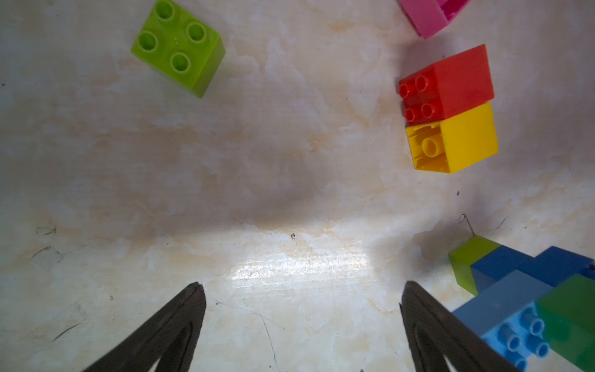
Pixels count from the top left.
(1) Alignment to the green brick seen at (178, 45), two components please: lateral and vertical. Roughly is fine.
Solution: 6 cm left, 10 cm up
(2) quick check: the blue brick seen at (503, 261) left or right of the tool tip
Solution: Right
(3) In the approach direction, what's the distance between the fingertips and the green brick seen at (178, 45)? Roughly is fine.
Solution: Around 6 cm
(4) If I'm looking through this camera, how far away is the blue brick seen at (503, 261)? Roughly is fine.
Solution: Around 15 cm
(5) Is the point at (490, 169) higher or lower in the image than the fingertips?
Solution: Higher
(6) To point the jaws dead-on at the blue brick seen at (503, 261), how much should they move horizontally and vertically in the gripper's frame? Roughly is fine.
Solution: 14 cm right, 3 cm down
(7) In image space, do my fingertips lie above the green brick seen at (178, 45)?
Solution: No
